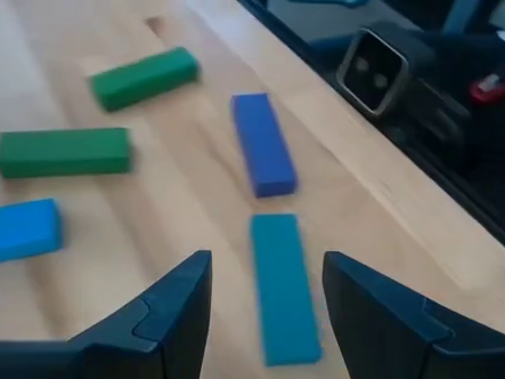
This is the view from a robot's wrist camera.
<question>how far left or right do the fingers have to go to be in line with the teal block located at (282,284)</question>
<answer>right 0.5 inches</answer>
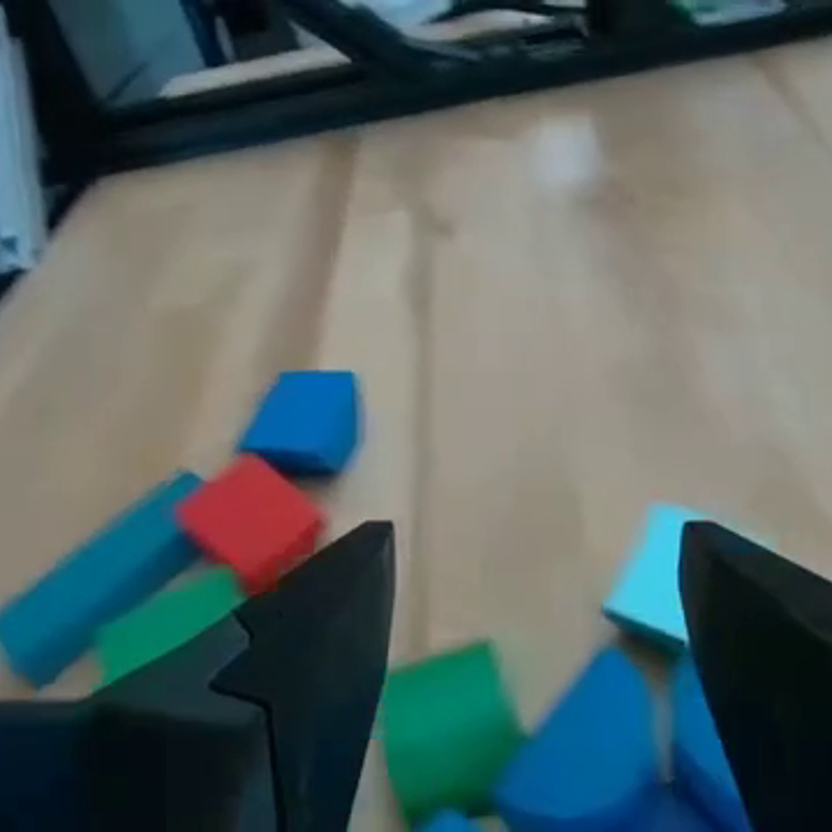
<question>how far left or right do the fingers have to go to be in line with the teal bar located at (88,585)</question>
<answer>left 4.7 inches</answer>
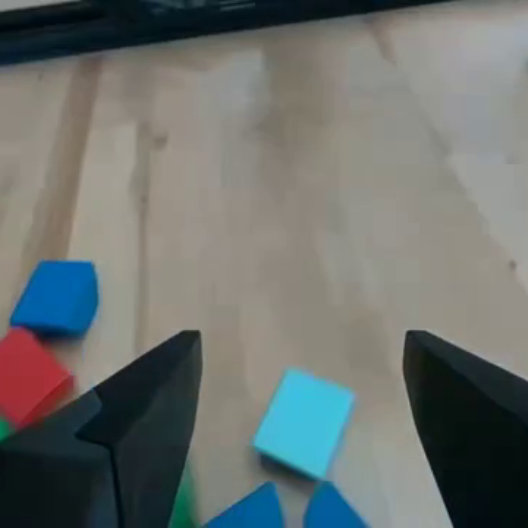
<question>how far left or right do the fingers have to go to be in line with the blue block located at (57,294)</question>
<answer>left 4.2 inches</answer>
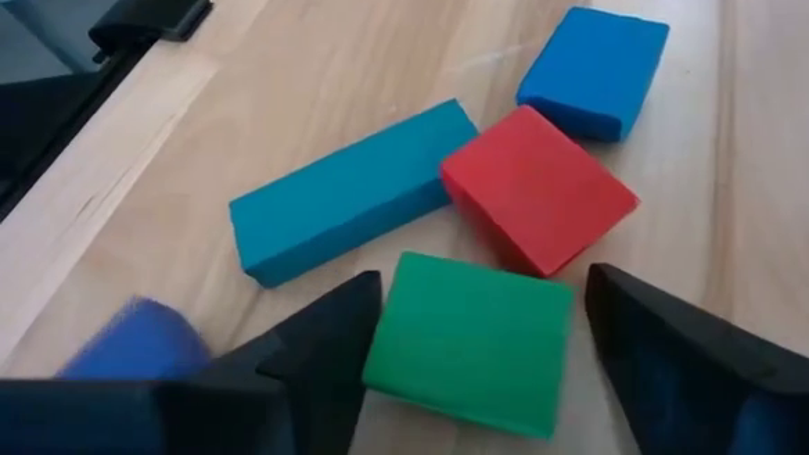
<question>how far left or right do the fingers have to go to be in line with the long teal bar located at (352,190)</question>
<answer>left 1.3 inches</answer>
